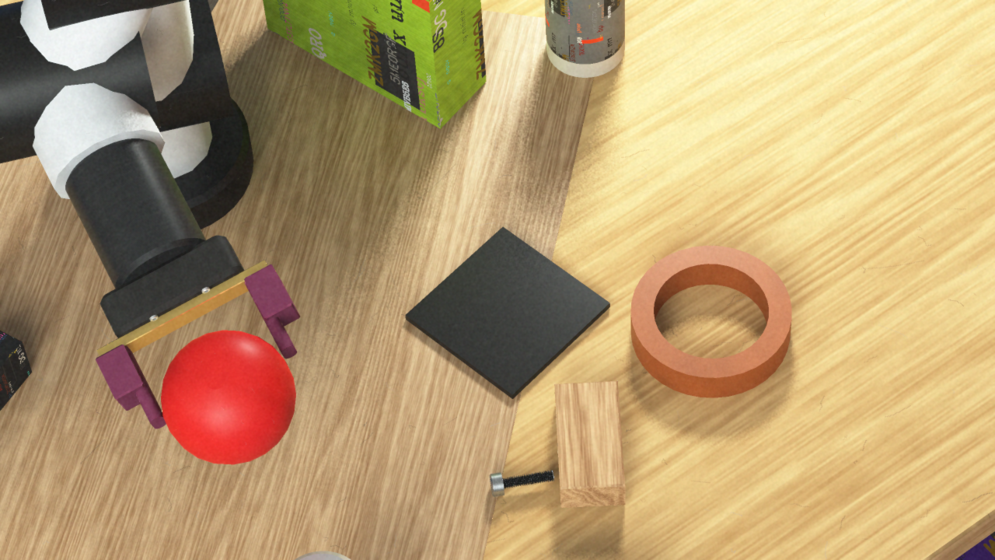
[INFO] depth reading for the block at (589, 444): 1.8 m.
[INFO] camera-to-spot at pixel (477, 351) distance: 1.8 m.
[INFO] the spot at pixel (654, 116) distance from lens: 2.0 m.
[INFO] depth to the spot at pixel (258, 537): 1.8 m.
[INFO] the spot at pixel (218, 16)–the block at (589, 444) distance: 0.5 m.
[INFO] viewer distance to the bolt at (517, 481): 1.8 m.
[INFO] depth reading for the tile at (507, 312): 1.9 m.
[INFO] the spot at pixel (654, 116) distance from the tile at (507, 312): 0.2 m.
